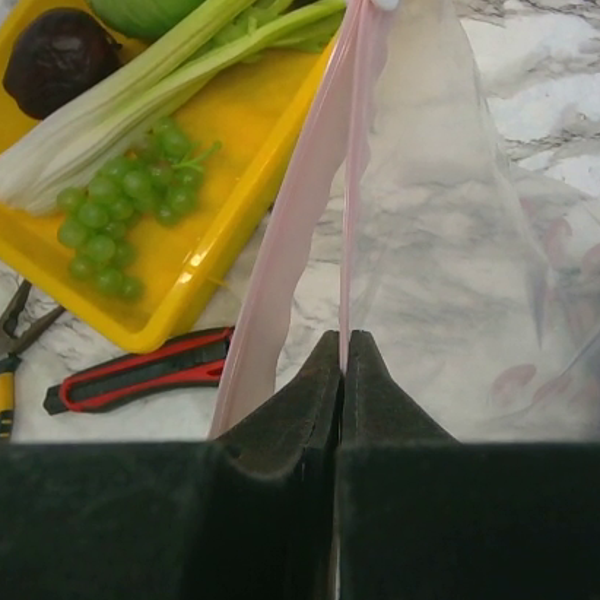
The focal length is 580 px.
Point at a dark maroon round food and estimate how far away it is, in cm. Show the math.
Pixel: (63, 54)
Edge pixels: (9, 94), (100, 26)
Span in pixels = sqrt((100 - 9)**2 + (94 - 26)**2) = 114 px
Actual span ~ 8.2 cm
Depth = focal length * actual span / span in pixels = 580 * 8.2 / 114 = 41.7 cm
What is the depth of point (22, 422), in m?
0.413
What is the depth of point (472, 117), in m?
0.403
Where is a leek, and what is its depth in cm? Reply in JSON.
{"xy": [244, 21], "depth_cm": 39.9}
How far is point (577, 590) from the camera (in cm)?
2.9
